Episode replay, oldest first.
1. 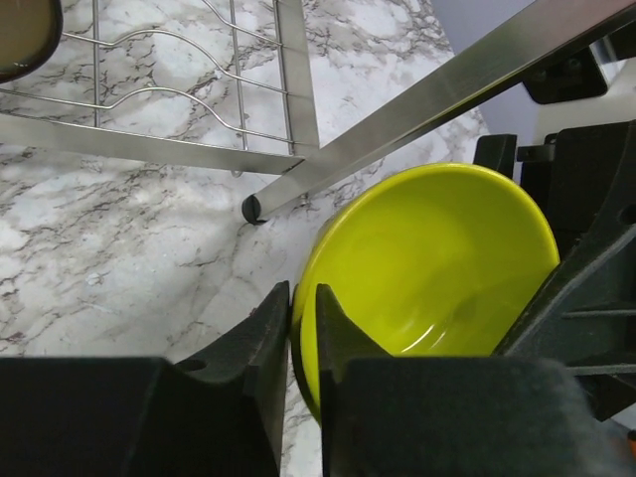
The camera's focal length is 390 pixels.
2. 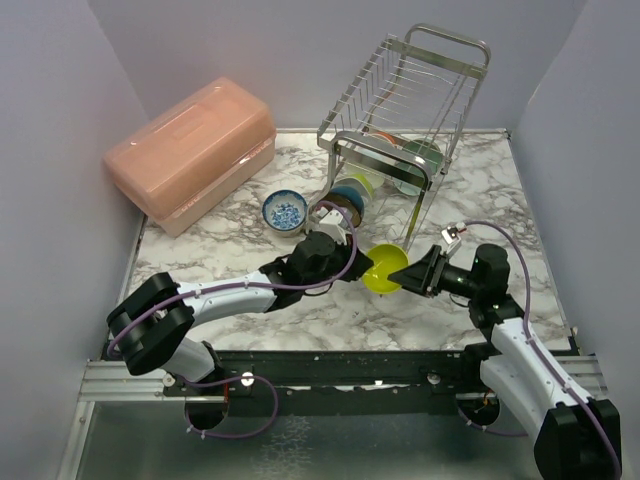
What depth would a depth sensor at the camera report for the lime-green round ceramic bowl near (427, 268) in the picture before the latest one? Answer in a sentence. In camera coordinates, the lime-green round ceramic bowl near (427, 268) in the picture before the latest one has a depth of 18.3 cm.
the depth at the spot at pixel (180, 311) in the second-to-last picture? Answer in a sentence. The camera sees the spot at pixel (180, 311) in the second-to-last picture at a depth of 25.0 cm.
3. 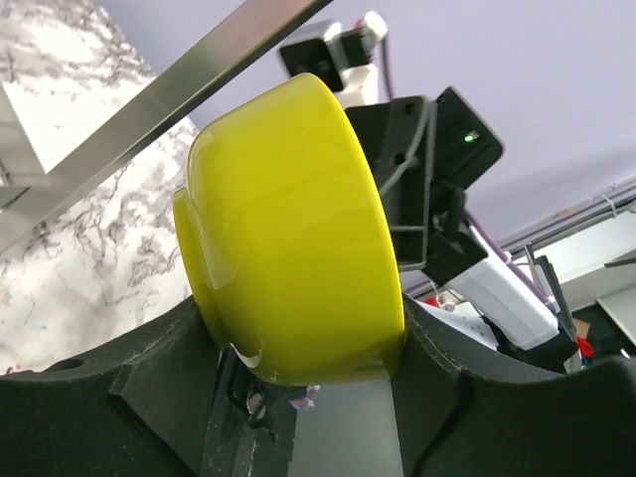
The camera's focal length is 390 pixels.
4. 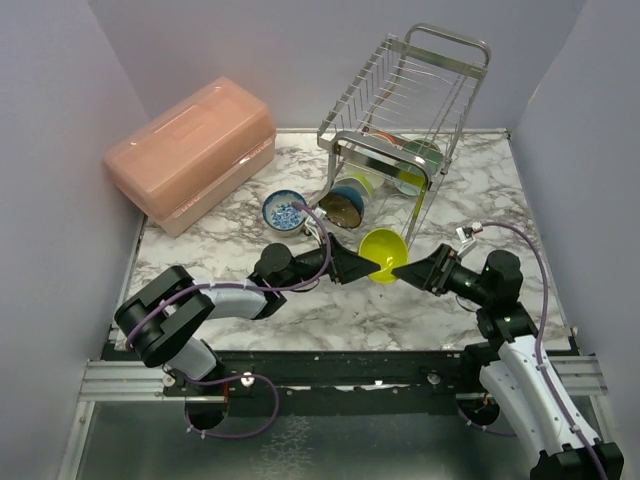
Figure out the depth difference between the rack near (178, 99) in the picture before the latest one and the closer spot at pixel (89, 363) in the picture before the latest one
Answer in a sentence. The range offset of the rack near (178, 99) in the picture before the latest one beyond the spot at pixel (89, 363) in the picture before the latest one is 10.8 cm.
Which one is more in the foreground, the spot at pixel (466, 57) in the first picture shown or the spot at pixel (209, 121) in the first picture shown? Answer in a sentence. Of the spot at pixel (466, 57) in the first picture shown and the spot at pixel (209, 121) in the first picture shown, the one in front from the camera's view is the spot at pixel (466, 57) in the first picture shown.
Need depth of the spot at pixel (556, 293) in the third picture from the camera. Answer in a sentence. The camera sees the spot at pixel (556, 293) in the third picture at a depth of 55.5 cm.
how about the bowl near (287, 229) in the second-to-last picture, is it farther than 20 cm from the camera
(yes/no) No
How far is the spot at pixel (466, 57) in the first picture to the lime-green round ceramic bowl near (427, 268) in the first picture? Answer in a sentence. The spot at pixel (466, 57) in the first picture and the lime-green round ceramic bowl near (427, 268) in the first picture are 9.0 cm apart.
